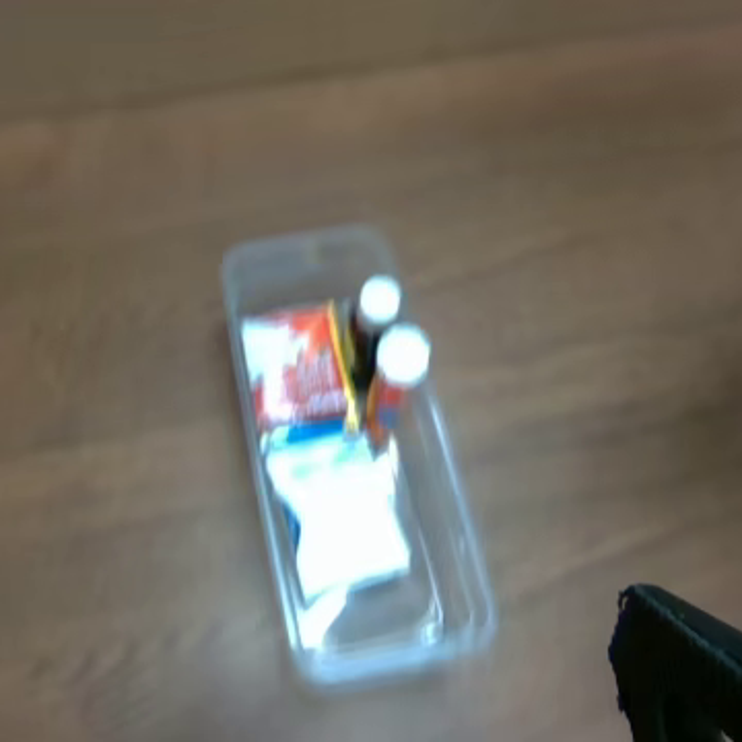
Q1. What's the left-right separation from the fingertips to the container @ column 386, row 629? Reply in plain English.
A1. 7.2 centimetres to the right.

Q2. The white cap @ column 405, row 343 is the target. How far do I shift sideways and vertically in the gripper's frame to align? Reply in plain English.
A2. Move the gripper 7.5 centimetres to the right and 10.4 centimetres down.

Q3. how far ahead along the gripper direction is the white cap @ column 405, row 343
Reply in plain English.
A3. 33.4 centimetres in the pointing direction.

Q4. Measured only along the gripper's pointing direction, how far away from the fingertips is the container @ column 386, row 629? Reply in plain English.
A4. The container @ column 386, row 629: 29.5 centimetres.

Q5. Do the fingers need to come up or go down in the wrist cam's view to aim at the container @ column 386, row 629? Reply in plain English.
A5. The gripper should go down.

